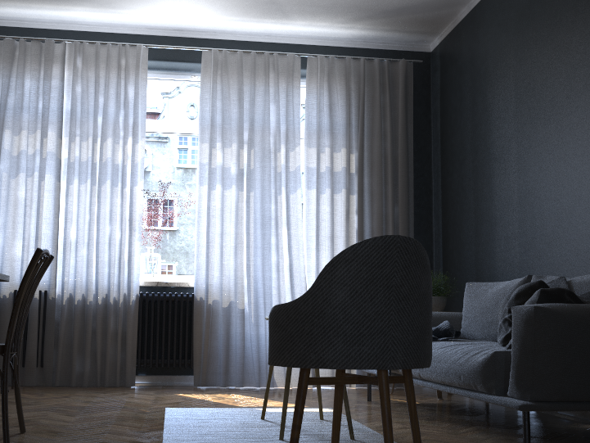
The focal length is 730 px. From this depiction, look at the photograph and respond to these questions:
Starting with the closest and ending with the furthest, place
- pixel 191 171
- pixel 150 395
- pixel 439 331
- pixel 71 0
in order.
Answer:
pixel 439 331
pixel 150 395
pixel 71 0
pixel 191 171

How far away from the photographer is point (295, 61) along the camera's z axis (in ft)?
20.3

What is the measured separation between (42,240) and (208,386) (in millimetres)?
1749

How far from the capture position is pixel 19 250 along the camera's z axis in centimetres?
564

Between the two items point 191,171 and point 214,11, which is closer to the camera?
point 214,11

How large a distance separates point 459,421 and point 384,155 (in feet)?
9.21

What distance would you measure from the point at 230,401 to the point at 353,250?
8.33 feet

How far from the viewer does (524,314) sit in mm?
2824

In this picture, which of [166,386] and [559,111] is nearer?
[559,111]

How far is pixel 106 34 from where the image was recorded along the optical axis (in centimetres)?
613

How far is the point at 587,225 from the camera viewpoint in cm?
404

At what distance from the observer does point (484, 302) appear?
4.39 meters

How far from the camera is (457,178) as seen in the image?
5.90 meters

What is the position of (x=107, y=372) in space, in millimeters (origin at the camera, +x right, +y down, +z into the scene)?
(-1453, 1168, 5547)

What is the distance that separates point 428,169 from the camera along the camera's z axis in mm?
6445

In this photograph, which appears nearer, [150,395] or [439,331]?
[439,331]

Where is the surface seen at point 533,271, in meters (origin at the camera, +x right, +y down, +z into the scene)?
(1.49, 0.31, 4.61)

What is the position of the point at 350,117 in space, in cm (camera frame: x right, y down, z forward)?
(47, -87, 616)

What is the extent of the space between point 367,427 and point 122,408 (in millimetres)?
1501

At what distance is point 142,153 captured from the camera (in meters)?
5.88

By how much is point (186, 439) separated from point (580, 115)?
2776 millimetres

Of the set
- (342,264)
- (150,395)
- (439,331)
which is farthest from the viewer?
(150,395)

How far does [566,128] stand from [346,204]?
7.13ft
